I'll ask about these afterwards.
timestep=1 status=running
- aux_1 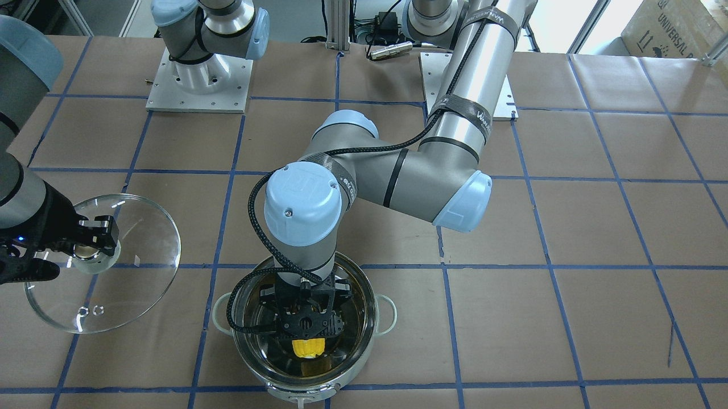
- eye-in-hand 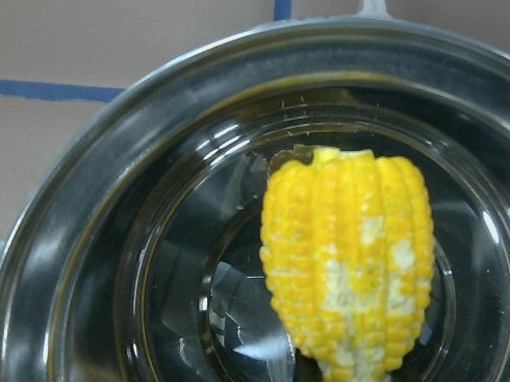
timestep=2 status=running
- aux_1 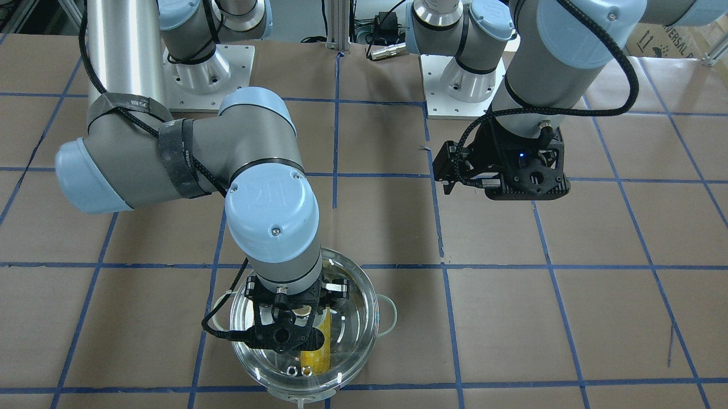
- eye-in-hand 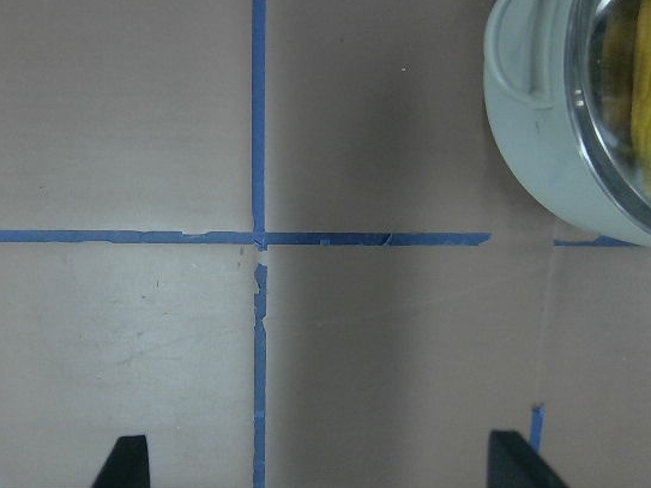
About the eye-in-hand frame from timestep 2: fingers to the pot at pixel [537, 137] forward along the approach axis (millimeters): 186
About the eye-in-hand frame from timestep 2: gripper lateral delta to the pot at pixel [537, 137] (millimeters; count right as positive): 146
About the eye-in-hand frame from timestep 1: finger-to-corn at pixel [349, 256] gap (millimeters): 54
